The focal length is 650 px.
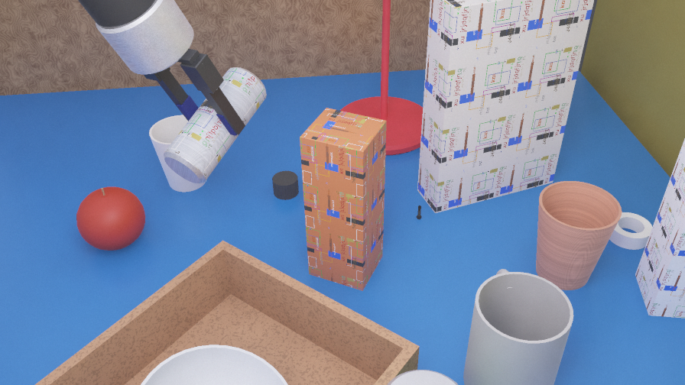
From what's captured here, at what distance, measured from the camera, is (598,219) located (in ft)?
2.496

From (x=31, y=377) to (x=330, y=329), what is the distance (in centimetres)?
32.0

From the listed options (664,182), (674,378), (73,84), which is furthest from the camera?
(73,84)

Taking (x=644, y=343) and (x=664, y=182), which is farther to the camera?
(x=664, y=182)

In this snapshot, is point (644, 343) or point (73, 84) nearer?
point (644, 343)

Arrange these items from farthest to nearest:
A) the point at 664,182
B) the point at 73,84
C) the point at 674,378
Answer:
the point at 73,84, the point at 664,182, the point at 674,378

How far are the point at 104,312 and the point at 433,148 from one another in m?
0.452

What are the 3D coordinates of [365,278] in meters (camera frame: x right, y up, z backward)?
(0.027, -0.102, -0.767)

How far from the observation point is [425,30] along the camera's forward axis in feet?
3.864

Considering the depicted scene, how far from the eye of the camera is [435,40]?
766mm

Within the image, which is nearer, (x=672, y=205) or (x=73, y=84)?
(x=672, y=205)

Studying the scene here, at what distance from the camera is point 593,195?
757 mm

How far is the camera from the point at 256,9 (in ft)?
3.681

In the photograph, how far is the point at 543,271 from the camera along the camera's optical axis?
2.528ft

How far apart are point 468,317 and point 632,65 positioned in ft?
2.004

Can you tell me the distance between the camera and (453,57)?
0.745m

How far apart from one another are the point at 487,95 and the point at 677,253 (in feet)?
0.915

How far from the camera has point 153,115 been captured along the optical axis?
1.106m

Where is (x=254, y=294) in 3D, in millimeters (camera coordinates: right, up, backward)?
(-99, -116, -732)

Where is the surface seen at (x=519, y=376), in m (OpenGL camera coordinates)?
(0.162, -0.169, -0.592)

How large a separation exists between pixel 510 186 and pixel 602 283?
0.633 ft

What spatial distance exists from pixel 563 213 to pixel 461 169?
0.143 metres

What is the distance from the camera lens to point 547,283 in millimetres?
620
